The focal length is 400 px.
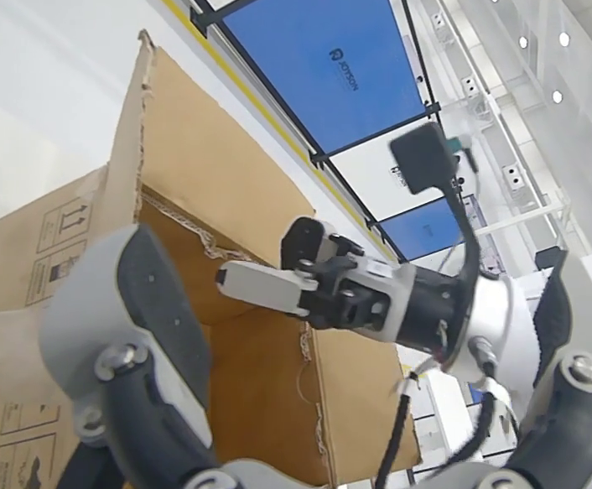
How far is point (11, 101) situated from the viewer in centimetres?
114.8

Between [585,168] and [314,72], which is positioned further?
[585,168]

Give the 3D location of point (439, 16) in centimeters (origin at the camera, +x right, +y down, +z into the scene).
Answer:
(260.2, -419.7, 686.7)

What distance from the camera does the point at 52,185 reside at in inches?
17.69

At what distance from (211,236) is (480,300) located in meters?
0.255

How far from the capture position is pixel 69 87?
1345 millimetres

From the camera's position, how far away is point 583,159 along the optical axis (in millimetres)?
5990

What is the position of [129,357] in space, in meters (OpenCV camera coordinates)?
(-0.033, 0.023, 0.086)

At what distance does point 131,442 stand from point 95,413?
1.8 cm

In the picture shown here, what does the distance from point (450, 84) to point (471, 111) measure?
2.004 feet

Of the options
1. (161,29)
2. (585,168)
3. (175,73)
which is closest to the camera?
(175,73)

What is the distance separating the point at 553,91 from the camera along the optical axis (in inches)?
246.47

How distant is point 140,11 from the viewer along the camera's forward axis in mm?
1823

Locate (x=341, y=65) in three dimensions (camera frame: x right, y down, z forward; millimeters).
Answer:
(299, -1180, 2589)

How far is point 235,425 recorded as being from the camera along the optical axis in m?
0.523

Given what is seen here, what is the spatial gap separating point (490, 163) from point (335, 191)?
13.601 ft

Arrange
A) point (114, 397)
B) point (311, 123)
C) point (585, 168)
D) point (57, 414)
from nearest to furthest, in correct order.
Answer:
point (114, 397), point (57, 414), point (311, 123), point (585, 168)

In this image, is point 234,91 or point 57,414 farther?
point 234,91

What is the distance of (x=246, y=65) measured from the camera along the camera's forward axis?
254.0 cm

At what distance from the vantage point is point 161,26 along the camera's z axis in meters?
1.932

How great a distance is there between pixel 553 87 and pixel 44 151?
791.0 cm

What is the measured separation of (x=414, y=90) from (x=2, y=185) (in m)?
2.859

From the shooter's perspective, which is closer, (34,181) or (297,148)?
(34,181)
